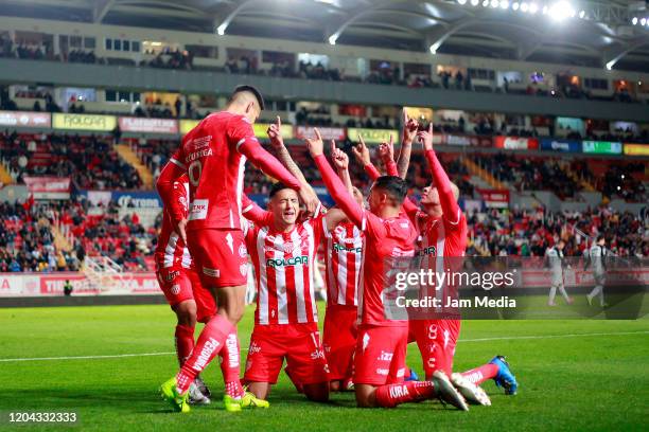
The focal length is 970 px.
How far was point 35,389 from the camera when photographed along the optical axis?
10.1 m

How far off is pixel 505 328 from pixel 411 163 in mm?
37608

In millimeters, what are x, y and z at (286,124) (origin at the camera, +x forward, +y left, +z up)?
(56750, 2192, 5341)

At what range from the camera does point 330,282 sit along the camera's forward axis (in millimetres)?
9984

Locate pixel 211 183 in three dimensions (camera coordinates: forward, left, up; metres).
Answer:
(7.93, 0.92, 0.26)

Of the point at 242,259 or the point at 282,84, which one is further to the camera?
the point at 282,84

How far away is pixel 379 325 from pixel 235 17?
172 feet

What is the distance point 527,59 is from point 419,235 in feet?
200

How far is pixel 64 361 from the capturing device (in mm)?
13539

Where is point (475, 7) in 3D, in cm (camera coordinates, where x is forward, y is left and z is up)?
(5784, -897, 1237)

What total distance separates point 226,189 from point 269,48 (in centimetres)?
5330

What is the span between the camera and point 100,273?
118 ft

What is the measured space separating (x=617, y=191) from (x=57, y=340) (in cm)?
5284

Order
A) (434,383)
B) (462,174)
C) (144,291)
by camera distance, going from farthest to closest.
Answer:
(462,174) > (144,291) > (434,383)

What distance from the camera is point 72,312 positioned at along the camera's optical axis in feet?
93.6

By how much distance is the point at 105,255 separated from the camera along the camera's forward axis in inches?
1560

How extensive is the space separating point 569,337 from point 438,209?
28.6 feet

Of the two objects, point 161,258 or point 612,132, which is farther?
point 612,132

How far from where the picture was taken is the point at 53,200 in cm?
4512

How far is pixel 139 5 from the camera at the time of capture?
2178 inches

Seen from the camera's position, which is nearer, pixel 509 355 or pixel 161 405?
pixel 161 405

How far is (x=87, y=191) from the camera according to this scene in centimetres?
4528

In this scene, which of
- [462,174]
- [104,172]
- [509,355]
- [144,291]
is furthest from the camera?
[462,174]
